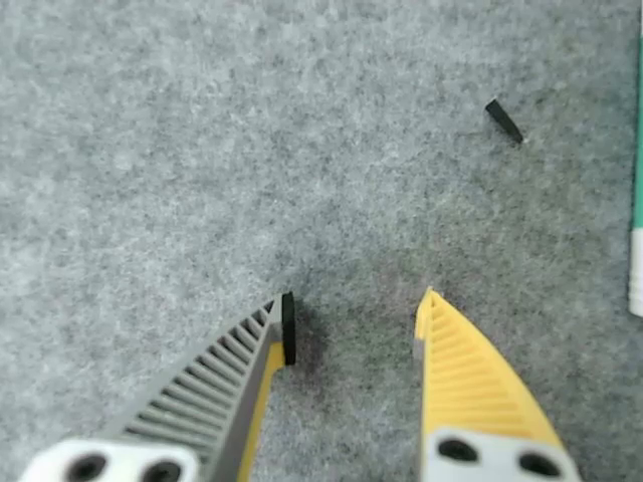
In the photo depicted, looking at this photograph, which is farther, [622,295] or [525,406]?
[622,295]

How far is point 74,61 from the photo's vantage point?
0.389 feet

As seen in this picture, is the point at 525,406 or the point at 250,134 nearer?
the point at 525,406

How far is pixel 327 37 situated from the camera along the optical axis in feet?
0.38

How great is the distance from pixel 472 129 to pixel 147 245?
0.09m

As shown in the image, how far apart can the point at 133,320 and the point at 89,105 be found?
2.27 inches

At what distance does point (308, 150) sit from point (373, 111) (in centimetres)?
1.9

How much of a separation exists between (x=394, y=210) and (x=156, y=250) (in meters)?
0.06

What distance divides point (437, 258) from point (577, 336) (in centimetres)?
4.2

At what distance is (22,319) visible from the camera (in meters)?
0.12

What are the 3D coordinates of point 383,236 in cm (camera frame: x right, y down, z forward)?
(1.9, 0.0, 12.0)

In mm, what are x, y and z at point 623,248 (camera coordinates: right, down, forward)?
(80, 3, 118)

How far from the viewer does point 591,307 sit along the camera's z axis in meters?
0.12

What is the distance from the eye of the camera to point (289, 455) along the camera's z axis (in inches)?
4.93

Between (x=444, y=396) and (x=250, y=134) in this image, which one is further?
(x=250, y=134)

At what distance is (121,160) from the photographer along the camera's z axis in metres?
0.12

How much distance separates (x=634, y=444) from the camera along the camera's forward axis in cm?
12.2

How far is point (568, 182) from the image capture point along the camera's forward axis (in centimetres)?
11.7

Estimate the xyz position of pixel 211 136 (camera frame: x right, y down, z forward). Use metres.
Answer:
(-0.025, -0.026, 0.119)

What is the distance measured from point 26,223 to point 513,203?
0.420ft

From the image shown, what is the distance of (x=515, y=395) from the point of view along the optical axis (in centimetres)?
8.1
